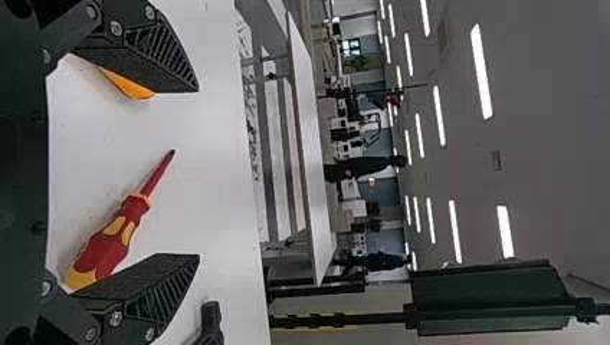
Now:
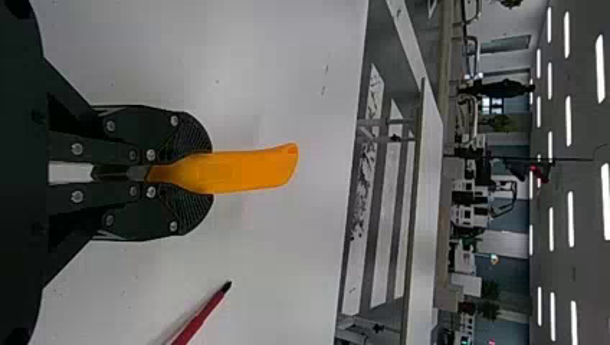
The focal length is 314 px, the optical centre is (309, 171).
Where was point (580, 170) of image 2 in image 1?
[421, 93]
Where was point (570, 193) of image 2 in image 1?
[417, 114]
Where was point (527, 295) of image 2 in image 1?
[399, 205]
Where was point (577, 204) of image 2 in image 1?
[422, 122]
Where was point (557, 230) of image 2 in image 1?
[412, 147]
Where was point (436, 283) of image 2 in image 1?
[330, 211]
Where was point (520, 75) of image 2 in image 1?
[369, 17]
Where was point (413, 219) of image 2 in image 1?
[300, 138]
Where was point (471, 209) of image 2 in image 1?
[348, 143]
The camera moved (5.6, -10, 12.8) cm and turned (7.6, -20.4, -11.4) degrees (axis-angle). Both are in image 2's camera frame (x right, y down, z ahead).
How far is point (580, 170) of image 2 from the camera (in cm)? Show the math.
Same point in image 1: (421, 93)
Lens distortion: small
Corrected for the turn = (421, 93) rotated by (-7.6, 20.4, 11.4) degrees = (581, 164)
Shift in y = 164 - 170 = -6 px, too small to triangulate
Depth by eye ~ 639.6 cm
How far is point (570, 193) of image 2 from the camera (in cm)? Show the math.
Same point in image 1: (417, 114)
Lens distortion: small
Corrected for the turn = (417, 114) rotated by (-7.6, 20.4, 11.4) degrees = (571, 188)
Shift in y = 188 - 193 = -5 px, too small to triangulate
Depth by eye ~ 700.7 cm
